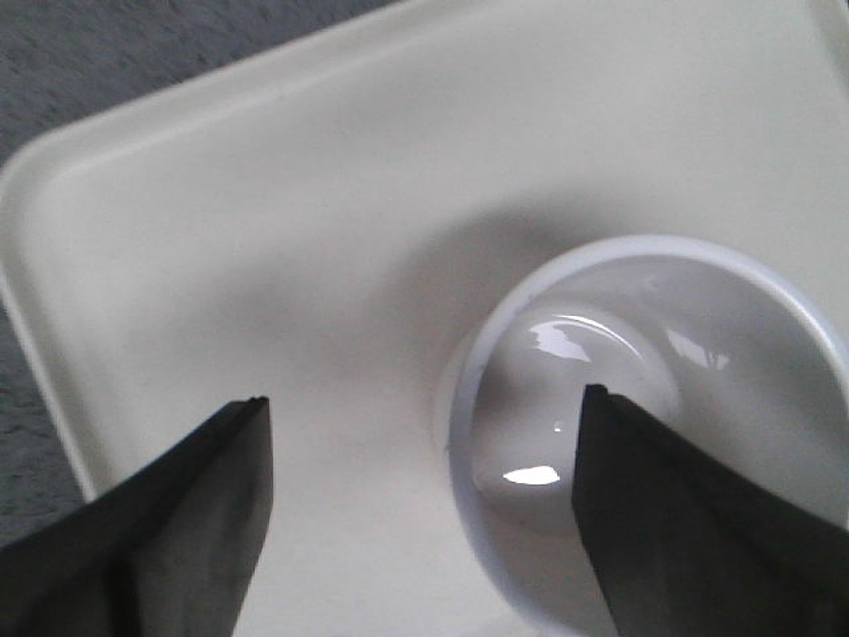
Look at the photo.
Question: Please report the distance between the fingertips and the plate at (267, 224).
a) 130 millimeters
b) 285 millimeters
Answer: a)

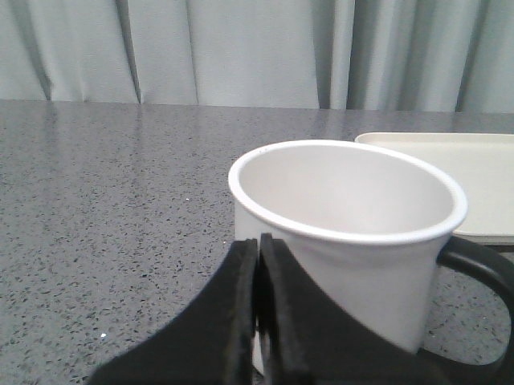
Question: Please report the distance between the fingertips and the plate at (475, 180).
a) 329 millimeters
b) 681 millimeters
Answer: a)

